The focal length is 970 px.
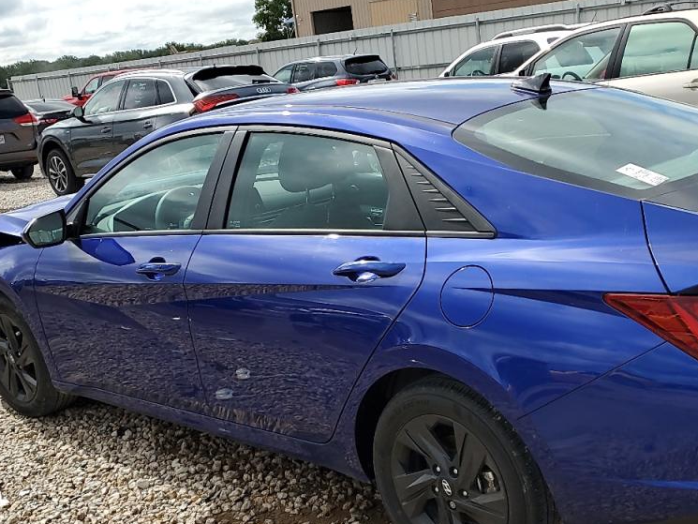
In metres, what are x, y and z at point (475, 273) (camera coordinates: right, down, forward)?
(0.38, 0.03, 2.87)

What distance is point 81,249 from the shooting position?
4.58 metres

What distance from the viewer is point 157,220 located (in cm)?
429

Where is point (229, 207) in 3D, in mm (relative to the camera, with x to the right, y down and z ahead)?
(-469, -212, 3882)

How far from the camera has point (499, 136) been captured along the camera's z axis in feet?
10.7

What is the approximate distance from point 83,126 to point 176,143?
10.9 meters

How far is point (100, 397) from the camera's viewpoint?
184 inches

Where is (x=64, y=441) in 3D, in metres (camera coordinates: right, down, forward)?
(-1.44, 0.91, 4.99)

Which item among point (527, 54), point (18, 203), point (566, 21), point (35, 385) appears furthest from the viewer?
point (566, 21)

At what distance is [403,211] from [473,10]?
54.5m

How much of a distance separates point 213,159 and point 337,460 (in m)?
1.37

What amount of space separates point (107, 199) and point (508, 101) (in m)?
2.01

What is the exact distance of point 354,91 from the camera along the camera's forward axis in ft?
13.4

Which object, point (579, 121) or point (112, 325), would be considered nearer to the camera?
point (579, 121)

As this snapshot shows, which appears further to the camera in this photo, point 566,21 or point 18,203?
point 566,21

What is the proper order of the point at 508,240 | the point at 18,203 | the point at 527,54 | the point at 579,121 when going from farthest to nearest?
the point at 18,203, the point at 527,54, the point at 579,121, the point at 508,240

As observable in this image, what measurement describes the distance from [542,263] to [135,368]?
2227 mm

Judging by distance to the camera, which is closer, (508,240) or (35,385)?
(508,240)

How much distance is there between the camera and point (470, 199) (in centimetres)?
302

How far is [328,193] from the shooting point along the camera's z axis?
3541 millimetres

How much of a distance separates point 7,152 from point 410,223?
16.2 metres

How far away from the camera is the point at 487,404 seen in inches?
112

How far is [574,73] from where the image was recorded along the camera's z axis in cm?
954
